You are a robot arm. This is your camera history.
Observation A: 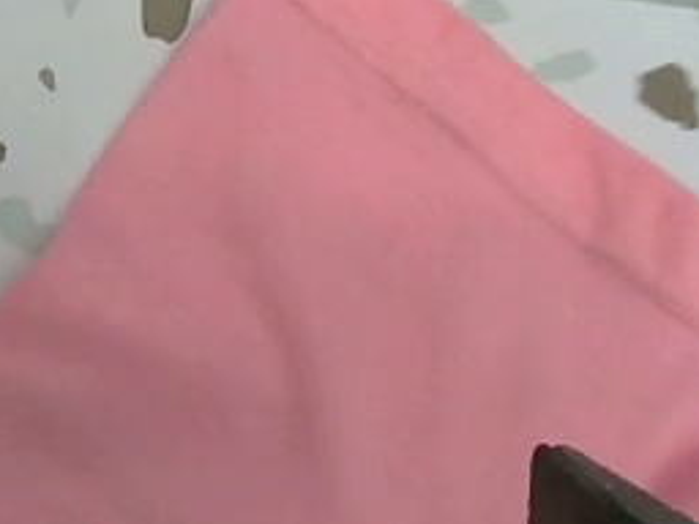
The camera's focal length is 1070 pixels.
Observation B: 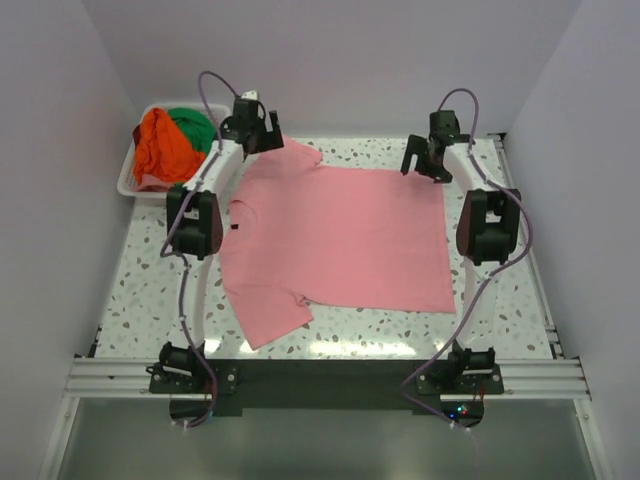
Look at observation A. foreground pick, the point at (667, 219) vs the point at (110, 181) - The point at (110, 181)
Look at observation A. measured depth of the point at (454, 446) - 25 centimetres
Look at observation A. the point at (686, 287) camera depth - 27 centimetres
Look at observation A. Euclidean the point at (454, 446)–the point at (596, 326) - 5 centimetres
